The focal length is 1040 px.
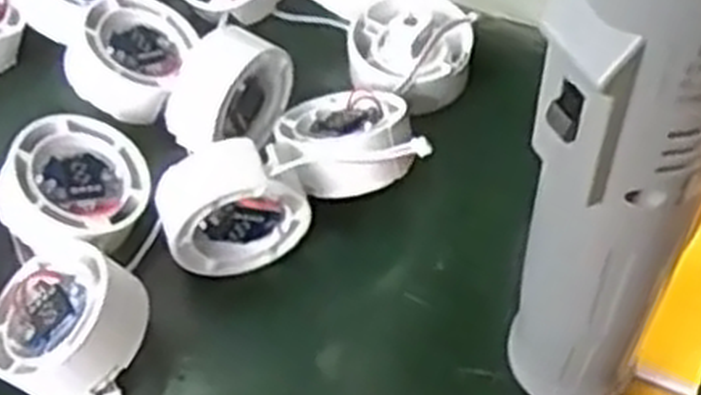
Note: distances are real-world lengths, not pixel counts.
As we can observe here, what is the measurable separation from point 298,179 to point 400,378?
3.31 inches

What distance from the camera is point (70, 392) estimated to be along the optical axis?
0.357 m

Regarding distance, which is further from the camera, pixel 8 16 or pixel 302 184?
pixel 8 16

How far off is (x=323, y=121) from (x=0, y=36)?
154 mm

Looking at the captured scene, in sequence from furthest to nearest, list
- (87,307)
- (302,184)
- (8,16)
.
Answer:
(8,16) > (302,184) > (87,307)

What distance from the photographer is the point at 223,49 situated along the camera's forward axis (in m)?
0.421

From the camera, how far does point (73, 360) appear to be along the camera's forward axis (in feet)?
1.159

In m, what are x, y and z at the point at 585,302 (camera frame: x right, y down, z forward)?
(0.060, 0.027, 0.266)

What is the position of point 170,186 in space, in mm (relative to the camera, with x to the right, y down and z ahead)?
(-68, -4, 393)

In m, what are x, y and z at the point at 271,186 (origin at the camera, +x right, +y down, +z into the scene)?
(-0.029, -0.004, 0.383)

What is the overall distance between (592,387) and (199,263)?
185mm

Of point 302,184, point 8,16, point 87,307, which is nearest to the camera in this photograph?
point 87,307

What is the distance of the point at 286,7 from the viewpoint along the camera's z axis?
1.647 ft

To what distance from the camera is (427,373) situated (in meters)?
0.377

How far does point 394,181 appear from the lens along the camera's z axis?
0.413 m

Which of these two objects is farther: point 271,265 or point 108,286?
point 271,265

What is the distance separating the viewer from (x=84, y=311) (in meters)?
0.361

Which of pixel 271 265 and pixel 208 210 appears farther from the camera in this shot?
pixel 271 265

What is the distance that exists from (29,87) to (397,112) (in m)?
0.185

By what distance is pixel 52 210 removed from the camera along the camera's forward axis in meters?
0.399

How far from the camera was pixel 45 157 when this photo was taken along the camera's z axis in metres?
0.408

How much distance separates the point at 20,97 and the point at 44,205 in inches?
4.28

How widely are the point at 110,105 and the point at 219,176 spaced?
3.37 inches
